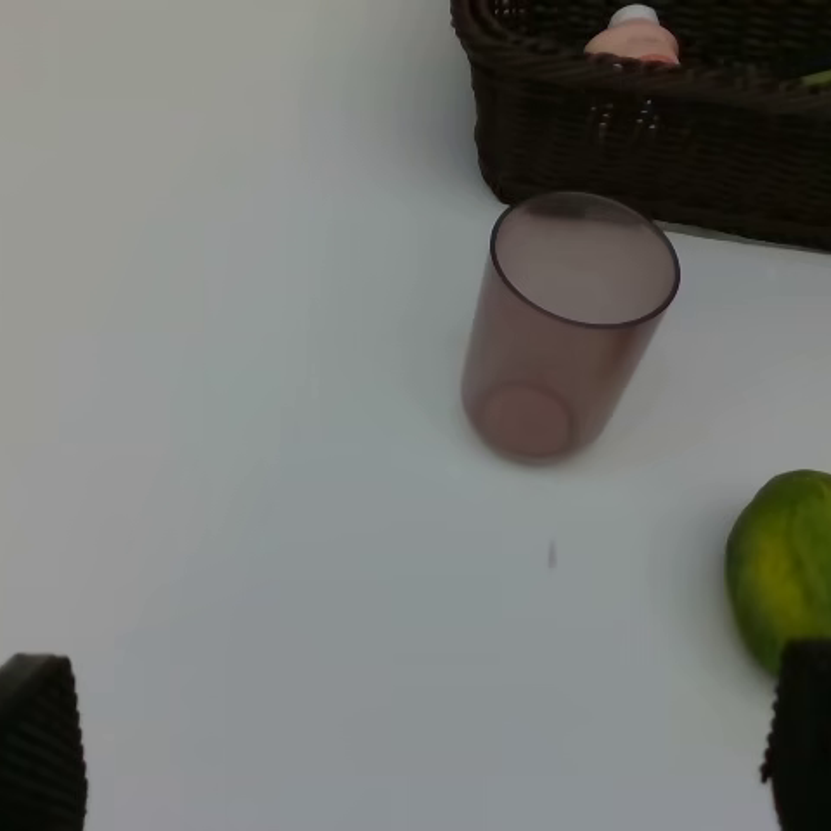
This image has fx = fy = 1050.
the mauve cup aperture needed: 6 cm
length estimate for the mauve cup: 11 cm
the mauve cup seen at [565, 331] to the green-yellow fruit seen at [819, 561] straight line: 12 cm
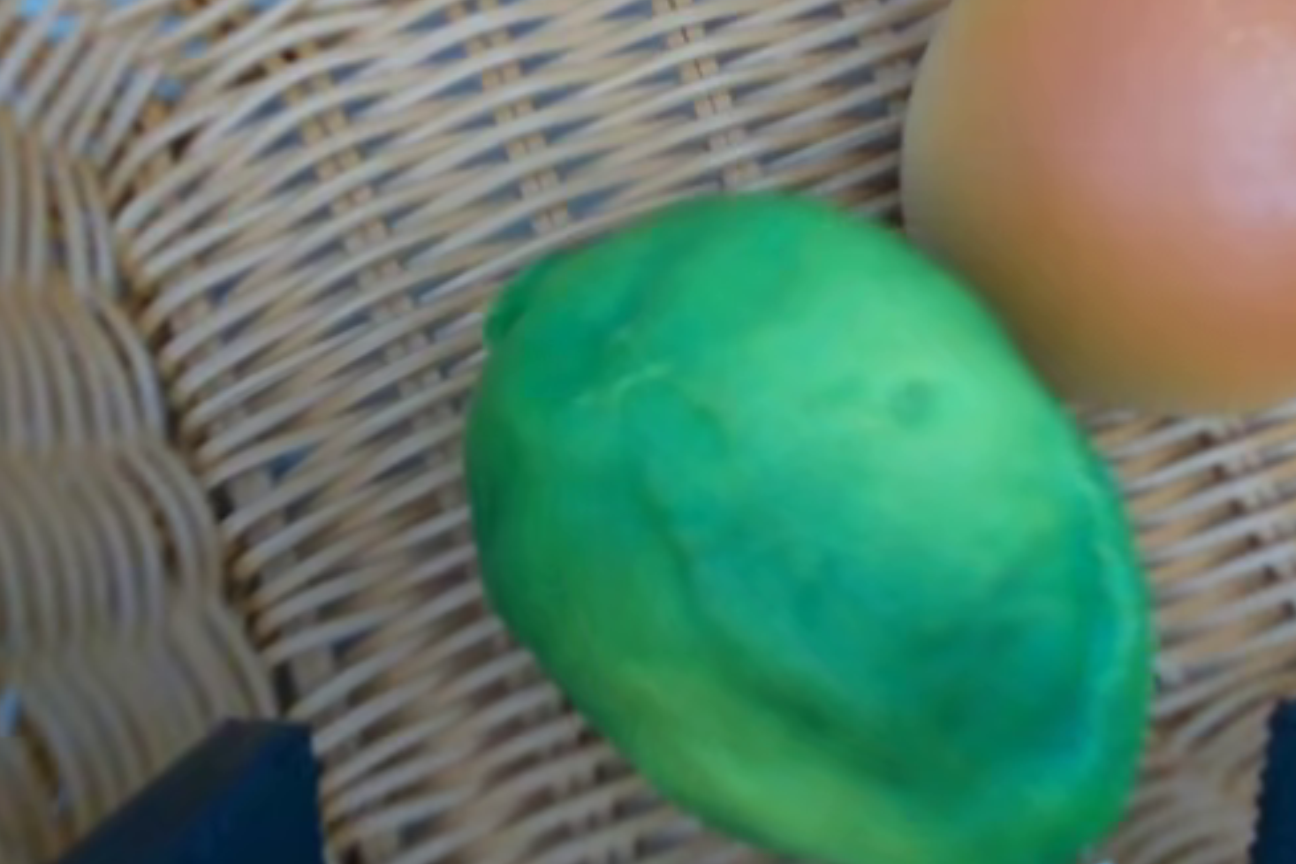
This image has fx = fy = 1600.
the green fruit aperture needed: 5 cm
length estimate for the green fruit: 8 cm
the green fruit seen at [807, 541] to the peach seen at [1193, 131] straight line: 7 cm
